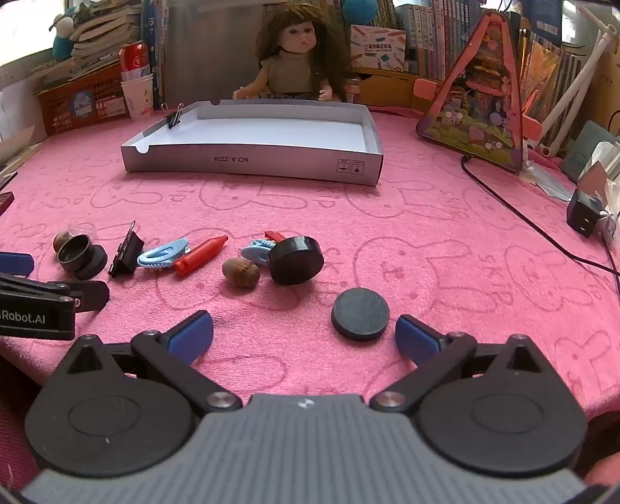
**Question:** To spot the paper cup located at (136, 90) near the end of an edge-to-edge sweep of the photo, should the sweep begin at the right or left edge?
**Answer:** right

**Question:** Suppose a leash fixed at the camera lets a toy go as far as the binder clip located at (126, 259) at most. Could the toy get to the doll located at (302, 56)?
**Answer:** no

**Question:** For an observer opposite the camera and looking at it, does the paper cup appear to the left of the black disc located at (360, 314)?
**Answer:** no

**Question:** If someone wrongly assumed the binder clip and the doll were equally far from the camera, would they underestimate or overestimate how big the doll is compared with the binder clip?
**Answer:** underestimate

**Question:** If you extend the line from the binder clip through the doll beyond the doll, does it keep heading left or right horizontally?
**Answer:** right

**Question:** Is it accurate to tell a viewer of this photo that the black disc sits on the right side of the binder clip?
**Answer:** yes

